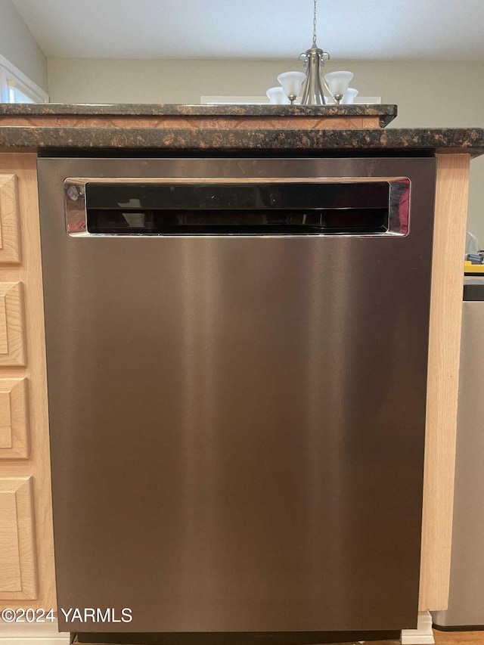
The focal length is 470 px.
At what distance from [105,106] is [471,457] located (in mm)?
872

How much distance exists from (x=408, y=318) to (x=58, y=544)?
677 millimetres

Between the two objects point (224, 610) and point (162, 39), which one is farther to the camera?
point (162, 39)

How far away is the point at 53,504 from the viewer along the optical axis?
2.53 ft

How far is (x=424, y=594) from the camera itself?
0.82 meters

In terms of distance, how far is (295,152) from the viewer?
0.73 m

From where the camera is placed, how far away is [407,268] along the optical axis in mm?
740

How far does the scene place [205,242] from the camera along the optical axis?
724 millimetres

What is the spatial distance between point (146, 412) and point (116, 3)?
3665 mm

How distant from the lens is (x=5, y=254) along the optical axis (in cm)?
73

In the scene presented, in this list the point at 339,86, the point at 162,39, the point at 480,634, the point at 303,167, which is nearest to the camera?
the point at 303,167

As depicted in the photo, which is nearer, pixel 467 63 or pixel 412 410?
pixel 412 410

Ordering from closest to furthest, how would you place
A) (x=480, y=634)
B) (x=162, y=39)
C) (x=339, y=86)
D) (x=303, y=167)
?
(x=303, y=167), (x=480, y=634), (x=339, y=86), (x=162, y=39)

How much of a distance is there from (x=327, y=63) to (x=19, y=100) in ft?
8.89

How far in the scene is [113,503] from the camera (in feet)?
2.52

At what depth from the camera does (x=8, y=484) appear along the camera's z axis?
77 cm

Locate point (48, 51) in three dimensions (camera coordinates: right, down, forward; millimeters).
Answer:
(-1713, -2391, 4172)

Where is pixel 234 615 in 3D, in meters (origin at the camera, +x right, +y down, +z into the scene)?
(-0.01, 0.49, 0.79)

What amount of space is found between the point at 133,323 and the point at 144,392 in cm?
11

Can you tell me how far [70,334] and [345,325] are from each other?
43 centimetres

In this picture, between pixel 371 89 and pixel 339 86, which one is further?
pixel 371 89

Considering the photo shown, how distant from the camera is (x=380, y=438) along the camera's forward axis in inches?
30.2

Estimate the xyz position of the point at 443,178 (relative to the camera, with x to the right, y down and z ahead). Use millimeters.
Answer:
(317, -226, 744)
